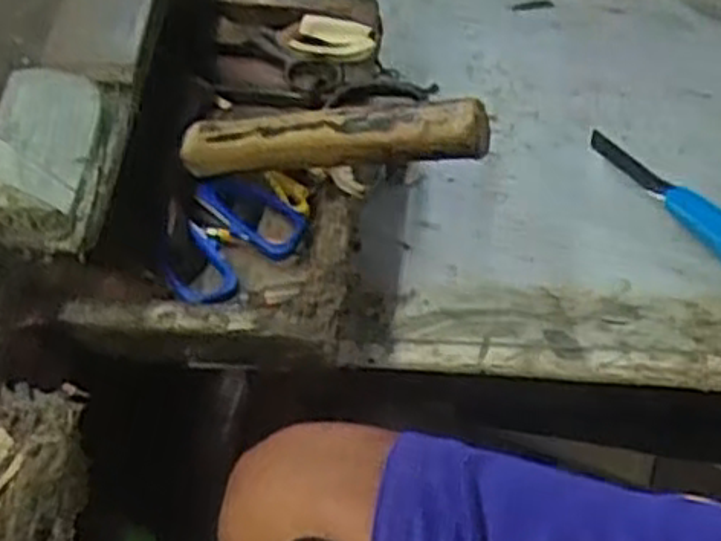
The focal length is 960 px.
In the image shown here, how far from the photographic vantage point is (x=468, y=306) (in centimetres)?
64.7

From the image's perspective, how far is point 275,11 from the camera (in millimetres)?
706

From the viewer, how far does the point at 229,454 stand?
37.14 inches

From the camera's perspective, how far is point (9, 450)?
0.482 metres

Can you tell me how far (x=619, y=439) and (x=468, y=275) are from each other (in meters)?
0.330

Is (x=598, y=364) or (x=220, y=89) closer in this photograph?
(x=598, y=364)

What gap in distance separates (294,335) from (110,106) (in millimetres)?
167

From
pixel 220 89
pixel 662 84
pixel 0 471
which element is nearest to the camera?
pixel 0 471

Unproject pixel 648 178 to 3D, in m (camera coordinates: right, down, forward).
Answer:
(0.212, -0.068, 0.699)

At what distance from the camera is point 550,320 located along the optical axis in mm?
641

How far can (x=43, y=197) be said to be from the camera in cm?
49.6

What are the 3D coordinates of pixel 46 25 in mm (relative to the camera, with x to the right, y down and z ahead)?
(-191, -149, 589)

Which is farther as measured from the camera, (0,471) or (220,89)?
(220,89)

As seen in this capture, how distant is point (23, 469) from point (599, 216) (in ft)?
1.399

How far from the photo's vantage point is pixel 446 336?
2.065 ft

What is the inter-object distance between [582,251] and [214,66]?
0.295 metres

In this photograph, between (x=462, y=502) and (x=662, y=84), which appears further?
(x=662, y=84)

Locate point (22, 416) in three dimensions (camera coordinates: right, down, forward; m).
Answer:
(-0.172, 0.074, 0.493)

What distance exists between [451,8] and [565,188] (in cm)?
22.3

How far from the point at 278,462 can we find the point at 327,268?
11.7 cm

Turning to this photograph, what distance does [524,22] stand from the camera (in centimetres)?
82.4

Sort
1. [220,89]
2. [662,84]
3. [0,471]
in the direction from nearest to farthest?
[0,471] → [220,89] → [662,84]

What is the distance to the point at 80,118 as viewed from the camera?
0.529m
